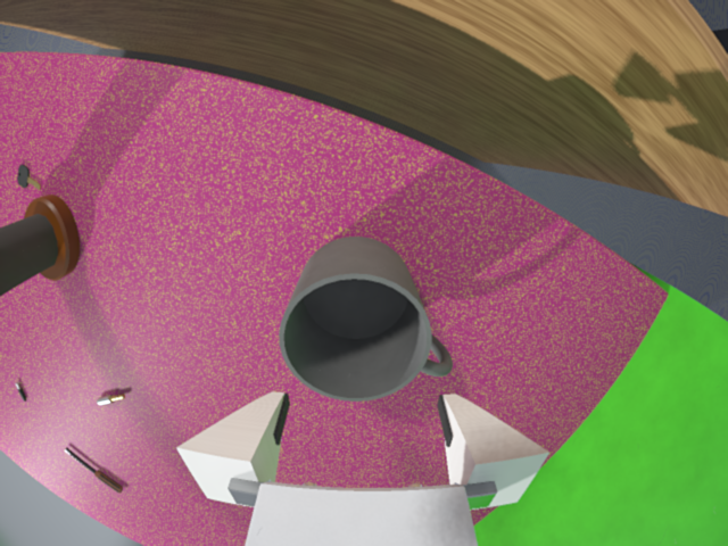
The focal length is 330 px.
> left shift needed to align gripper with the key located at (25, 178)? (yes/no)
Yes.
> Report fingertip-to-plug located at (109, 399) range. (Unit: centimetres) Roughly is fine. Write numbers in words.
Thirty-seven centimetres.
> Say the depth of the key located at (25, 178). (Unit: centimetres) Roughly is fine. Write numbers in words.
Twenty-one centimetres.
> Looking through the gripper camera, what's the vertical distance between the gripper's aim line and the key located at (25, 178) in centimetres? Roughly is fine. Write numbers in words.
Up: thirteen centimetres.
